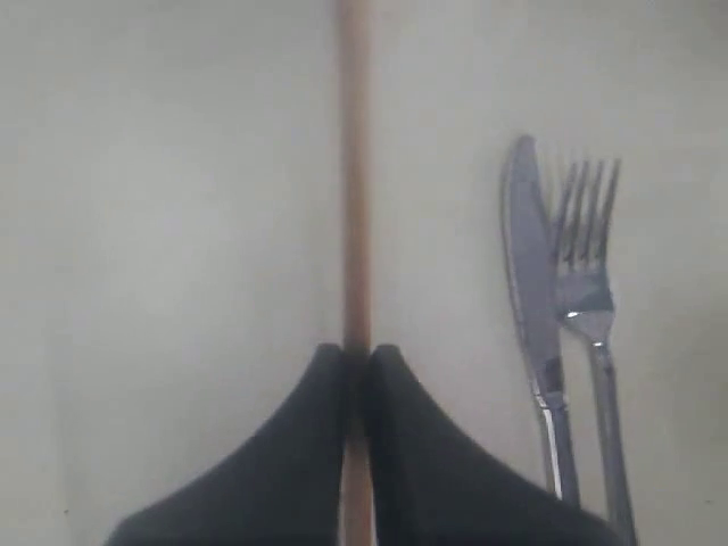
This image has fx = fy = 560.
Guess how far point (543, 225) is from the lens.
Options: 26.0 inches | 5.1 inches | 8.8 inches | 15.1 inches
8.8 inches
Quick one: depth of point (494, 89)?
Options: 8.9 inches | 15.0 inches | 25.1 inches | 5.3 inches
8.9 inches
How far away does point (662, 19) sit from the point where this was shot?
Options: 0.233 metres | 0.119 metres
0.233 metres
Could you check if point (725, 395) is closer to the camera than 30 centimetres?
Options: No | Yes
Yes
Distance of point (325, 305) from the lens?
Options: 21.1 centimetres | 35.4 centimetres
21.1 centimetres
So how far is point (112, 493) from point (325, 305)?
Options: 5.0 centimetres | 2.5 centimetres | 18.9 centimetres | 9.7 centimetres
9.7 centimetres
